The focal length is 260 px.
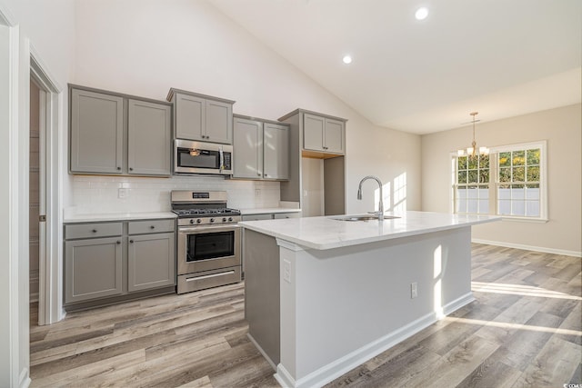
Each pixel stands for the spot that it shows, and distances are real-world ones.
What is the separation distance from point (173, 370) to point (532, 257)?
5815 mm

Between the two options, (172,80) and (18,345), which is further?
(172,80)

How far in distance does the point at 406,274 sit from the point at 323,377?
39.9 inches

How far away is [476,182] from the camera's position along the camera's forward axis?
6094 millimetres

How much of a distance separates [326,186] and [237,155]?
6.08 feet

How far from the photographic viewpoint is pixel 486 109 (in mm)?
4914

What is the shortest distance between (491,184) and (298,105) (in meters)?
4.65

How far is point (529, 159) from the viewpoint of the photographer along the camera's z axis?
206 inches

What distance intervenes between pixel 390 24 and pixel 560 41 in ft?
6.54

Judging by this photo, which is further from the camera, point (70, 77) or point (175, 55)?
point (175, 55)

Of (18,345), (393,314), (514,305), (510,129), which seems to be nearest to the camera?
(18,345)

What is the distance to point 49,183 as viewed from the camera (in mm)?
2336

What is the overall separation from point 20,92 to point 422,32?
166 inches

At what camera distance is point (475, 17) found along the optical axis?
3172mm

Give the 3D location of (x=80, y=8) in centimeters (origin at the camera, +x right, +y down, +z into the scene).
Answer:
(-252, -222, 312)

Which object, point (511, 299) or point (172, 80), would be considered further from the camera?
point (172, 80)

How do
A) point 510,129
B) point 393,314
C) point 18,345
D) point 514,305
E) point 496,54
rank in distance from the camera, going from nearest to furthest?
point 18,345, point 393,314, point 514,305, point 496,54, point 510,129

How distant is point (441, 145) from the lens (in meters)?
6.66

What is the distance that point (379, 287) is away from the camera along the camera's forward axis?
76.2 inches

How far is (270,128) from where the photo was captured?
4039 mm

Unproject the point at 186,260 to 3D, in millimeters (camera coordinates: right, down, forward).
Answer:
(-1207, 769, 3018)

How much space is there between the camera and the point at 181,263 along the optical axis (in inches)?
117

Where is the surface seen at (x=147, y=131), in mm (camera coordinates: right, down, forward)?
(-1698, -744, 3088)
